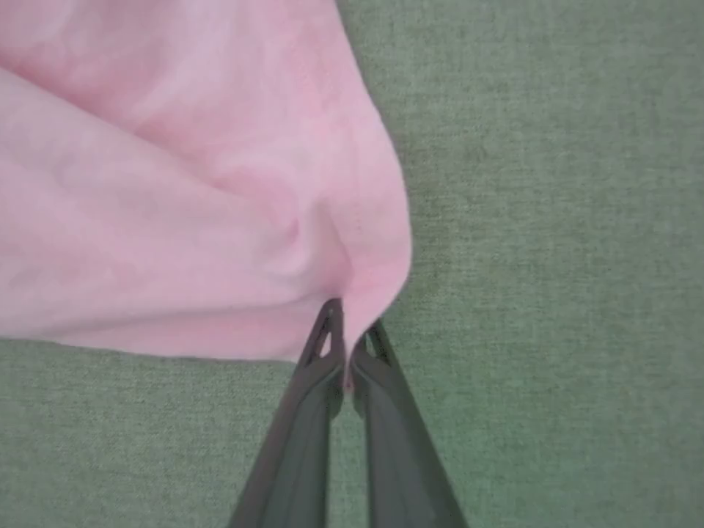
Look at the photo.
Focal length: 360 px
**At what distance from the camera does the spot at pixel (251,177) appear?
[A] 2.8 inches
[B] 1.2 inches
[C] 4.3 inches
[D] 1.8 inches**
C

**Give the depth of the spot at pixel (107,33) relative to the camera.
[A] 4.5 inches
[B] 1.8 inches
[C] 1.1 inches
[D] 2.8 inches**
A

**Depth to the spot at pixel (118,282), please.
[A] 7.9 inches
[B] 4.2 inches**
B

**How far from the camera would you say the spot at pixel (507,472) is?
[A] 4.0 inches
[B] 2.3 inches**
A

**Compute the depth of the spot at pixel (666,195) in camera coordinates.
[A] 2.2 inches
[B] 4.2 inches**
B

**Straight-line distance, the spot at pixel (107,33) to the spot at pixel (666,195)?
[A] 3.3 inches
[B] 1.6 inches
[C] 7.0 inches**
C

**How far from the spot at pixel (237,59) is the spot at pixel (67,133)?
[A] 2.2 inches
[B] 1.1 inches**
A

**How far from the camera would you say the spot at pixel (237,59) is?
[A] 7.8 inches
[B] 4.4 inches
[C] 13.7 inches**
B

